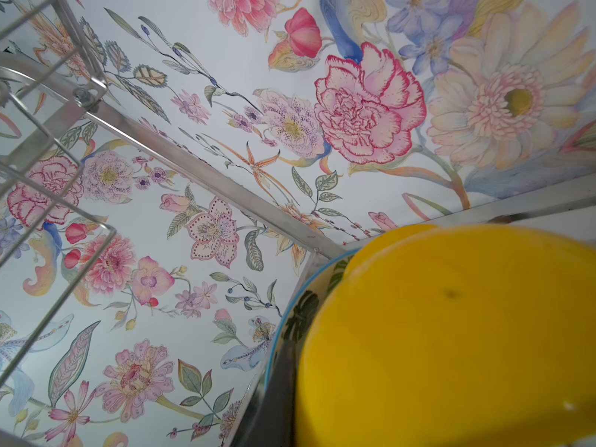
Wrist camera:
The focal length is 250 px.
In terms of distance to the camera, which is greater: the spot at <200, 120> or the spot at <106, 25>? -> I think the spot at <200, 120>.
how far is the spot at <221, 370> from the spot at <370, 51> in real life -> Roughly 682mm.
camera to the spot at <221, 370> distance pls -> The depth is 631mm.
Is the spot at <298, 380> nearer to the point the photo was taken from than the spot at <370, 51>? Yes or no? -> Yes.
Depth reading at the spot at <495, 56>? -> Somewhere near 175mm.
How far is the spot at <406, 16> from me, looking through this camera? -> Somewhere near 183mm.
